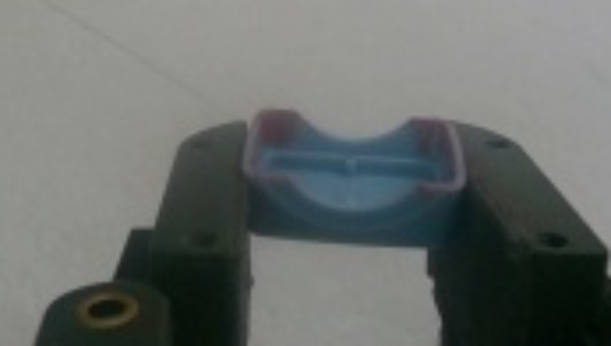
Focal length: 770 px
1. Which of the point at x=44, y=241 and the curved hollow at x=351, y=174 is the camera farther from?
the point at x=44, y=241
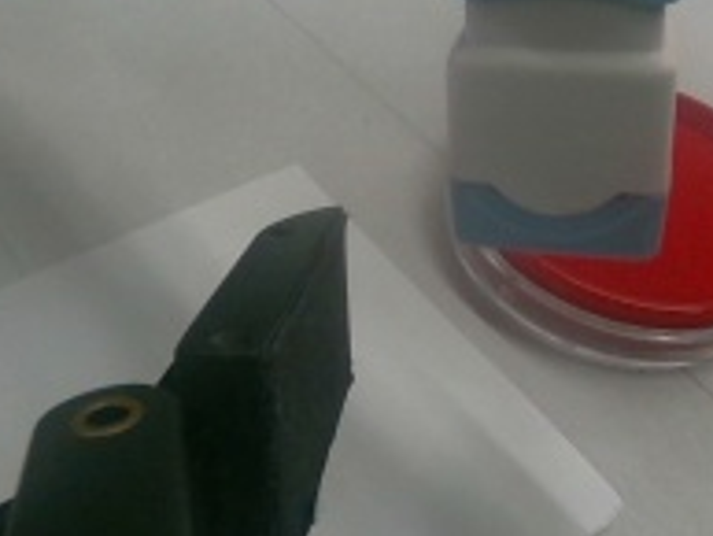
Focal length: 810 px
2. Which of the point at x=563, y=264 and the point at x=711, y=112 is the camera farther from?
the point at x=711, y=112
